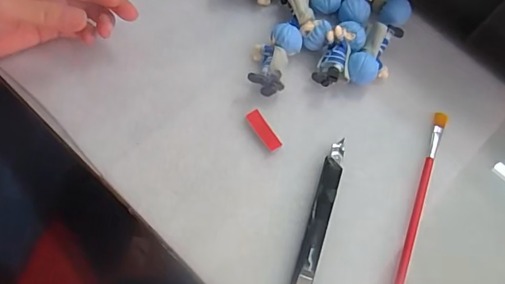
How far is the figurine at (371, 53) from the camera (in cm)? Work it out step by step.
Endpoints: (381, 22), (358, 85)
True size ~ 5.8 cm
Apparent size = sqrt((381 - 358)**2 + (85 - 22)**2) = 67 px
Focal length ~ 420 px
Depth = focal length * true size / apparent size = 420 * 5.8 / 67 = 36.4 cm
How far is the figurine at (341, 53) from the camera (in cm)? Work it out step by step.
Endpoints: (356, 22), (326, 86)
True size ~ 6.0 cm
Apparent size = sqrt((356 - 326)**2 + (86 - 22)**2) = 71 px
Depth = focal length * true size / apparent size = 420 * 6.0 / 71 = 35.5 cm
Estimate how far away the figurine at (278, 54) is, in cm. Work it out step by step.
Endpoints: (292, 23), (261, 94)
True size ~ 6.4 cm
Apparent size = sqrt((292 - 261)**2 + (94 - 23)**2) = 77 px
Depth = focal length * true size / apparent size = 420 * 6.4 / 77 = 34.9 cm
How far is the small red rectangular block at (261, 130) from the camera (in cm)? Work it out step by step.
Endpoints: (250, 111), (277, 149)
True size ~ 3.7 cm
Apparent size = sqrt((277 - 250)**2 + (149 - 111)**2) = 47 px
Depth = focal length * true size / apparent size = 420 * 3.7 / 47 = 33.1 cm
